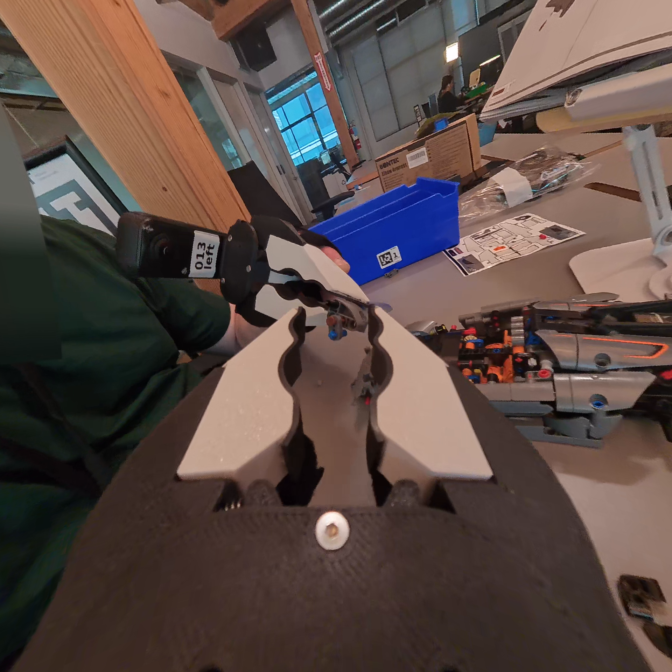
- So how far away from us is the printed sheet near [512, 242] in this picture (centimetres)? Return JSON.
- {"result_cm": 44.8}
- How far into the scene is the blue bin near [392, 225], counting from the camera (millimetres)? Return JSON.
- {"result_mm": 484}
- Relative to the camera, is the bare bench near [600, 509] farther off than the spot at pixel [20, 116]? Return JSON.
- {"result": false}
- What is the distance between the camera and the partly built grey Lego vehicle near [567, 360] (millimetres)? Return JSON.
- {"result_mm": 184}
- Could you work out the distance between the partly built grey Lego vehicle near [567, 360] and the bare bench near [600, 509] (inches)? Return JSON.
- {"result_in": 3.5}
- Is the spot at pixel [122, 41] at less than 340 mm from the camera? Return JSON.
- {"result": false}
